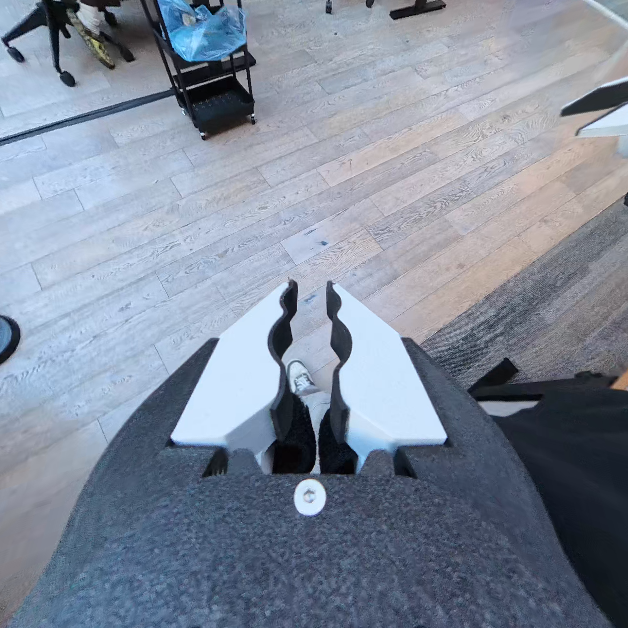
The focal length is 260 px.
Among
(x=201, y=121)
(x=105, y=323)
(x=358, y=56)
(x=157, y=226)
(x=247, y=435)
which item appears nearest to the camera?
(x=247, y=435)

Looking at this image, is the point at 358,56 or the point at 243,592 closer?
the point at 243,592

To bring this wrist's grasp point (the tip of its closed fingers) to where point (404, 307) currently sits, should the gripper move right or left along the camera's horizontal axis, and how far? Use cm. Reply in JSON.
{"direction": "right", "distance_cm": 45.8}

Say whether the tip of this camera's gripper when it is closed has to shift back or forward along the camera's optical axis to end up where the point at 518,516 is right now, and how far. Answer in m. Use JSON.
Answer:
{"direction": "back", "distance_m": 0.102}

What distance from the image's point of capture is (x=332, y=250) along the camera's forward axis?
4.616 feet

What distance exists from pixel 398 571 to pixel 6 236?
199.1 centimetres

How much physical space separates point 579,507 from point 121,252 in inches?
64.82

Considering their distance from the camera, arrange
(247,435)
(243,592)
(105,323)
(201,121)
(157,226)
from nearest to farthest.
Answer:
1. (243,592)
2. (247,435)
3. (105,323)
4. (157,226)
5. (201,121)

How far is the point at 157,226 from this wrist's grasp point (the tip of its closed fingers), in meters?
1.52

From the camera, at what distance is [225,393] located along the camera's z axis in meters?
0.07

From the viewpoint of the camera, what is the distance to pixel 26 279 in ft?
4.00

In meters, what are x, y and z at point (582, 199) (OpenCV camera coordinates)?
(1.723, -0.738, 1.691)

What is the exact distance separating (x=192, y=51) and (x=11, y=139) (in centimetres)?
120.7

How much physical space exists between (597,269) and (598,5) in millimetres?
3192

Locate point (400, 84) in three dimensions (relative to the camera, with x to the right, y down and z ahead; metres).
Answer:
(0.629, -1.665, 1.910)

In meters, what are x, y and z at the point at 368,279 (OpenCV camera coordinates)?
(0.282, -0.177, 1.367)

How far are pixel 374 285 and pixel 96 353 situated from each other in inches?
51.53

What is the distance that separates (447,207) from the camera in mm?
1566

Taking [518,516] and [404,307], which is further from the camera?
[404,307]

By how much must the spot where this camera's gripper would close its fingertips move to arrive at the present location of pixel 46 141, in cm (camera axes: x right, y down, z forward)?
(-149.4, -95.1, 132.2)

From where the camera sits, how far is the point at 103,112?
1581mm

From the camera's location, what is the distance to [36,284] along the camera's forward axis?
1214 mm

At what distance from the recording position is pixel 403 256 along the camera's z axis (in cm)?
143.1

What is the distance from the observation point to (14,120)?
1.50 m

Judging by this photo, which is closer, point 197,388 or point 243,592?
point 243,592

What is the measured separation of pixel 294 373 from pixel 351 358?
3.618ft

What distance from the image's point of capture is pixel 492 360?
128.9 cm
